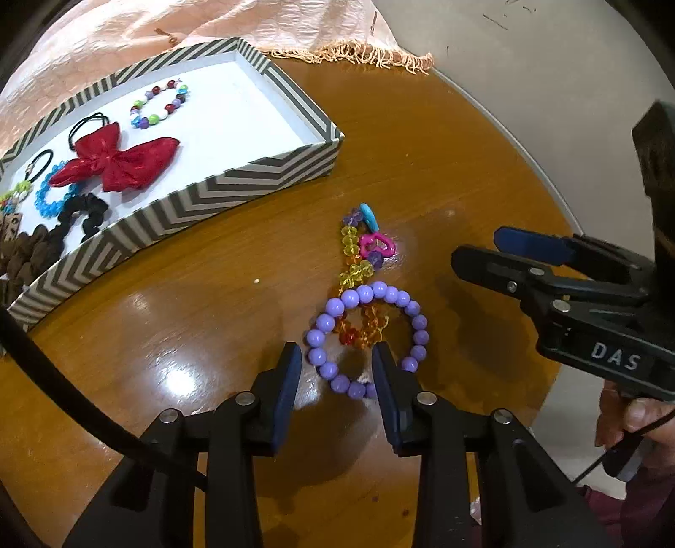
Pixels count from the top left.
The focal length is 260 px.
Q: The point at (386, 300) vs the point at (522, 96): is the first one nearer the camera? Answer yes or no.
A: yes
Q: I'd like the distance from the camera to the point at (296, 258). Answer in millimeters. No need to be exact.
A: ~149 mm
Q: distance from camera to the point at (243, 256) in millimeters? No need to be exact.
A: ~141 mm
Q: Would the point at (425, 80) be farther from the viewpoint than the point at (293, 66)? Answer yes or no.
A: yes
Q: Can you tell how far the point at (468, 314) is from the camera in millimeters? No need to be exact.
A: ~169 mm
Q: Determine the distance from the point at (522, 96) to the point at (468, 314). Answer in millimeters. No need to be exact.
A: ~391 mm
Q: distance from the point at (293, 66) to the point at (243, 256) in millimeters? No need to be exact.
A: ~263 mm
